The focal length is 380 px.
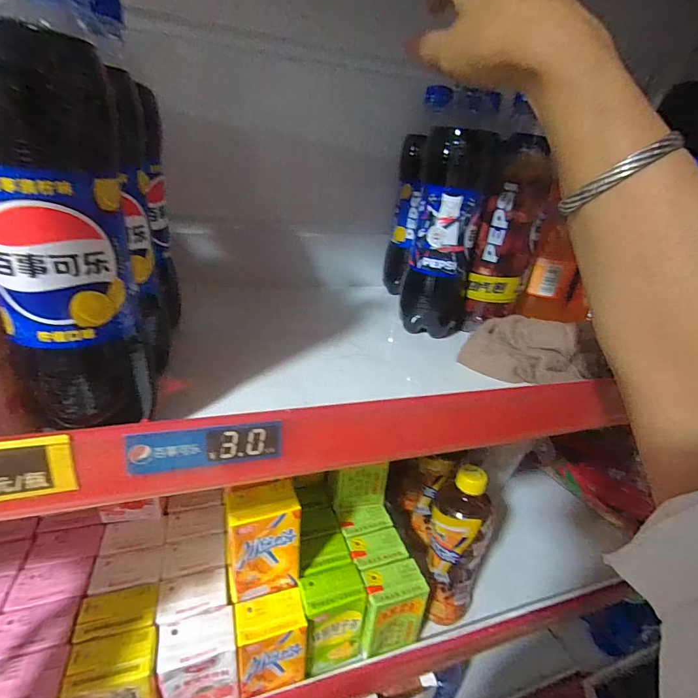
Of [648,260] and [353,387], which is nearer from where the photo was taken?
[648,260]

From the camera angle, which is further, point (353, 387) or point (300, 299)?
point (300, 299)

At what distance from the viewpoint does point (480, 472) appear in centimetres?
41.2

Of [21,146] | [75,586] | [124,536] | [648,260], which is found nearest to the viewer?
[21,146]

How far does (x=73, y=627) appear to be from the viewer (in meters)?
0.343

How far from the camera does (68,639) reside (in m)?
0.334

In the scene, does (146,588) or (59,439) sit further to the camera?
(146,588)

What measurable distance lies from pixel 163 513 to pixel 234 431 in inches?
12.87

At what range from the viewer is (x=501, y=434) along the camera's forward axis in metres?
0.287

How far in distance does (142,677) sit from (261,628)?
0.327 feet

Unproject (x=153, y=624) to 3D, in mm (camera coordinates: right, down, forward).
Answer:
(-180, 253, 351)

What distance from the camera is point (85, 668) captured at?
12.49 inches

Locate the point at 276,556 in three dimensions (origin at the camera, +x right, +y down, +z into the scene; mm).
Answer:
(-70, 204, 375)

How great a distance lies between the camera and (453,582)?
44.5 centimetres

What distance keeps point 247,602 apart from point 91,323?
1.077ft

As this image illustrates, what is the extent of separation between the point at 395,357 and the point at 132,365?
0.206m

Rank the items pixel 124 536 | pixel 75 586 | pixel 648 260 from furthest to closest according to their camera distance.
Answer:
pixel 124 536, pixel 75 586, pixel 648 260

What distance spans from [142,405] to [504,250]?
1.069 ft

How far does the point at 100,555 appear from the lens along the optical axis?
40.4 cm

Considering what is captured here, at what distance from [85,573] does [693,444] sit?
0.508 m

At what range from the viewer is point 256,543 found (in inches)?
14.10

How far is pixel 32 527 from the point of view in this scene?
16.73 inches

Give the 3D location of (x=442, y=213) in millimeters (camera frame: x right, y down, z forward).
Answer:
(83, -119, 338)
